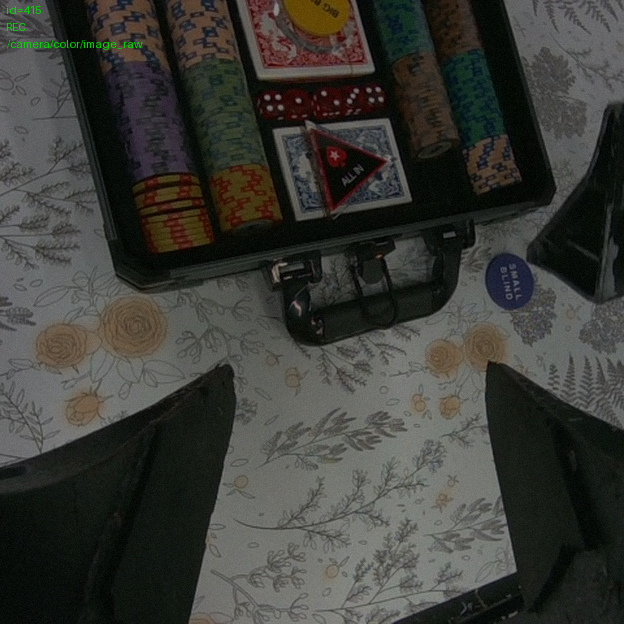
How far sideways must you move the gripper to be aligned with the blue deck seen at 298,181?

left by 42 millimetres

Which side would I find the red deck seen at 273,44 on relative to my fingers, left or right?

left

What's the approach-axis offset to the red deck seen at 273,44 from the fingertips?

284 millimetres

